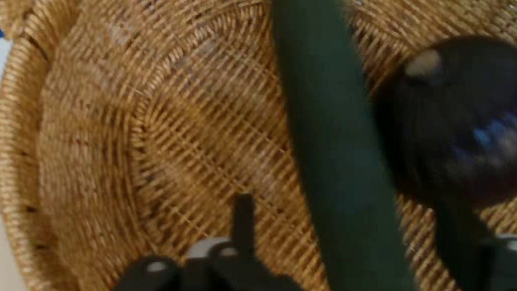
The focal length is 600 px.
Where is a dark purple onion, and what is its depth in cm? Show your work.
Position in the image: (473, 129)
Endpoints: (441, 41), (495, 203)
Apparent span = sqrt((495 - 441)^2 + (203 - 41)^2) = 171 px
Real span ≈ 7.5 cm
Depth = focal length * real span / apparent span = 600 * 7.5 / 171 = 26.3 cm
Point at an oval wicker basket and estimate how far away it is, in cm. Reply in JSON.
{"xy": [116, 129], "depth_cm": 29.8}
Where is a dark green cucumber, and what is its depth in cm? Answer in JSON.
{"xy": [334, 148], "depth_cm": 25.5}
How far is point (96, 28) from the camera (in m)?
0.291
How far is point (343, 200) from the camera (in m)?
0.242
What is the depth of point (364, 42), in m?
0.331
